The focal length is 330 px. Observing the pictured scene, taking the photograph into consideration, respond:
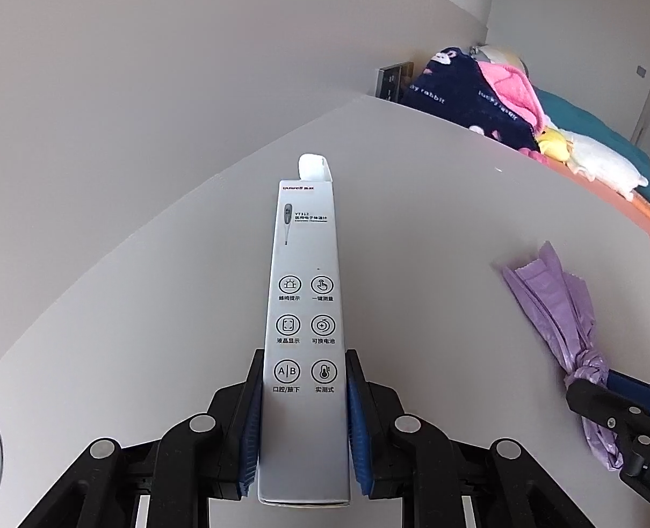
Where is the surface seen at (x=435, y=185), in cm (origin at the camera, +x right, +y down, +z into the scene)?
(10.0, -7.2, 28.4)

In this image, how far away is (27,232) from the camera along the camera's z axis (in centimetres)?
12.5

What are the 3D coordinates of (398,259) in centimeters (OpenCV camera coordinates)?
(4.8, -0.3, 21.1)

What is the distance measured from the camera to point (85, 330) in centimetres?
14.8

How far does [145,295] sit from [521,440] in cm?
22.0

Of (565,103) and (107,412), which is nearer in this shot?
(107,412)

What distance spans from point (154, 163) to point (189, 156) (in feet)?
0.11

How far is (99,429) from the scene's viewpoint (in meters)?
0.11

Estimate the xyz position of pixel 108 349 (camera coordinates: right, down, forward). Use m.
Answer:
(-0.113, 0.043, 0.143)

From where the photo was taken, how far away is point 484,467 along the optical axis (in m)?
0.06

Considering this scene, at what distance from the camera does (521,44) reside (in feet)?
6.28

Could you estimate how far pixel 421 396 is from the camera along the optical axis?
146mm

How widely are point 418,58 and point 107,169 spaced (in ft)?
2.26

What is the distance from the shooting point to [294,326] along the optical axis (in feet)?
0.35

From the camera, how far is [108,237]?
0.18 meters

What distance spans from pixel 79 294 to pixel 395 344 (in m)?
0.19

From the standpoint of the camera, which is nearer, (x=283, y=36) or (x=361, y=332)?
(x=361, y=332)

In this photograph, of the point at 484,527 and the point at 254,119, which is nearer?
the point at 484,527

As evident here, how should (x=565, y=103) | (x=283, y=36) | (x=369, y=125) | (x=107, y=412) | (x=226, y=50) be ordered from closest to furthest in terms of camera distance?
(x=107, y=412) < (x=226, y=50) < (x=283, y=36) < (x=369, y=125) < (x=565, y=103)

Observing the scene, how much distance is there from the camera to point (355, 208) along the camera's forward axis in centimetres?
24.4

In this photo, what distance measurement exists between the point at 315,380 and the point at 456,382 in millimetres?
95

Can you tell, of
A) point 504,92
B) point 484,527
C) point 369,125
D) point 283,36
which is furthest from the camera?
point 504,92

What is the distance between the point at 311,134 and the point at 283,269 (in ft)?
0.82
